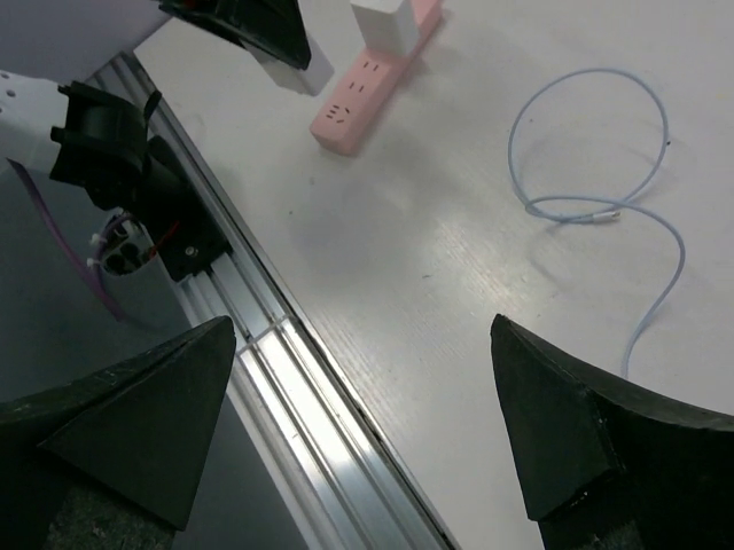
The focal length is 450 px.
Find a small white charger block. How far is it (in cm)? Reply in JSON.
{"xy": [385, 22], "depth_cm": 41.9}
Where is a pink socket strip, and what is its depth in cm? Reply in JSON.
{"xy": [340, 126], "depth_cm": 45.1}
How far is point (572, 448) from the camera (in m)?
0.085
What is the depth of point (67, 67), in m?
0.616
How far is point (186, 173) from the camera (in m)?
0.526
